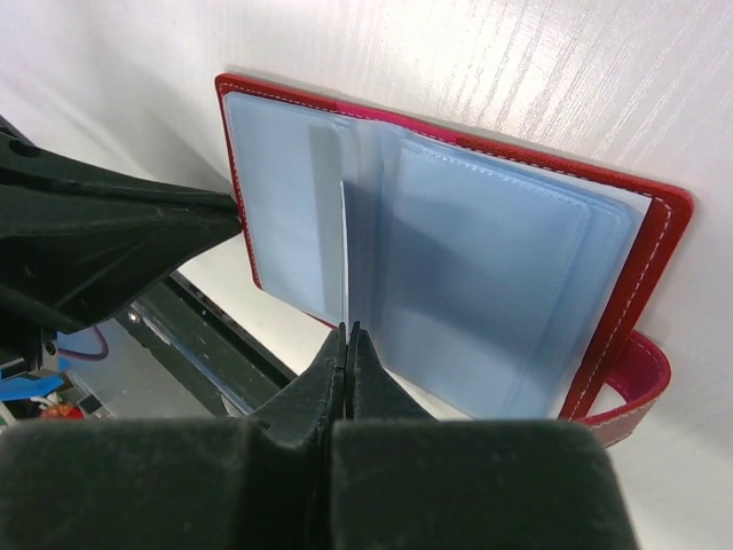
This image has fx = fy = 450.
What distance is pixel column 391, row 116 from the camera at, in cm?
13.3cm
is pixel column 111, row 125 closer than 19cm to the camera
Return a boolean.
false
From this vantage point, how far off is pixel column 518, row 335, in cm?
13.5cm
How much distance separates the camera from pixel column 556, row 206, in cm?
11.0cm
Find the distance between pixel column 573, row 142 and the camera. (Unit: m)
0.108m
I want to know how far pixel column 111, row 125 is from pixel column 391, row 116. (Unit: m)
0.192m
